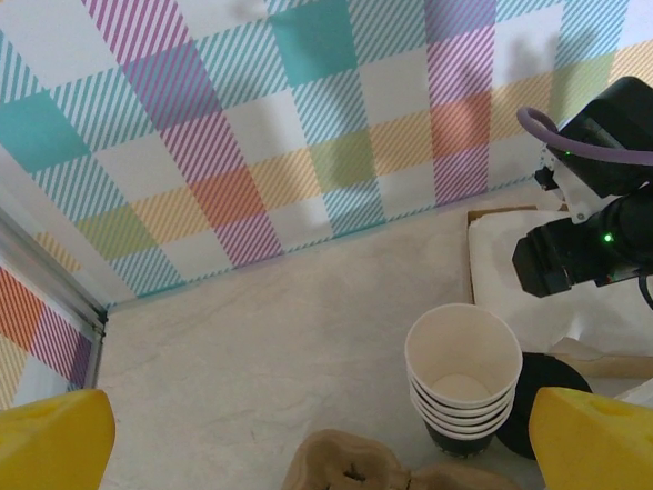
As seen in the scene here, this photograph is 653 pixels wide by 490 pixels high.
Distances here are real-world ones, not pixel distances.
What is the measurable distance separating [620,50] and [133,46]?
62.5 centimetres

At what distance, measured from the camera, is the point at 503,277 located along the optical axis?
0.54 m

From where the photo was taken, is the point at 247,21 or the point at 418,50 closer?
the point at 247,21

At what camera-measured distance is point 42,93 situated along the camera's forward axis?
1.577 ft

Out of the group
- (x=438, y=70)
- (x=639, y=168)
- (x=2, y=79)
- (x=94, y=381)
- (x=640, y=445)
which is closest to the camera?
(x=640, y=445)

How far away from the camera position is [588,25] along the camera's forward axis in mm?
564

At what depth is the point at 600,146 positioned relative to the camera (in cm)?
30.5

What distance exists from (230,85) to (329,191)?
21.6 centimetres

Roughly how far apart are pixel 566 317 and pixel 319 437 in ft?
0.96

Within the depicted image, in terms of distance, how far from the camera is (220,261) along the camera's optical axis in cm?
71.6

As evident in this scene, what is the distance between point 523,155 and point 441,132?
158 millimetres

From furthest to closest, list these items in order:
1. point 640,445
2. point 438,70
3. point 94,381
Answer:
1. point 94,381
2. point 438,70
3. point 640,445

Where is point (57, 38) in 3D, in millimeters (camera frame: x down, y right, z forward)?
(-216, -282, 447)

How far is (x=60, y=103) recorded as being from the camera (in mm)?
493

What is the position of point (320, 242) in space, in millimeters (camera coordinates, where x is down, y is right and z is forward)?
(-4, -10, 730)

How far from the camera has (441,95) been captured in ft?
1.94

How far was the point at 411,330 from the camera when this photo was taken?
367 mm

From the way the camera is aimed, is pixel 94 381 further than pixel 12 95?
Yes

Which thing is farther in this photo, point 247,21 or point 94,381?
point 94,381

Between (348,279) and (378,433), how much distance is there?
0.745ft

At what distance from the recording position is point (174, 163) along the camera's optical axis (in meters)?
0.58

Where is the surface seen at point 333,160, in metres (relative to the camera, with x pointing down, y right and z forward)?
(-0.120, 0.010, 0.626)

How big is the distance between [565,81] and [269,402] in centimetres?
59.4
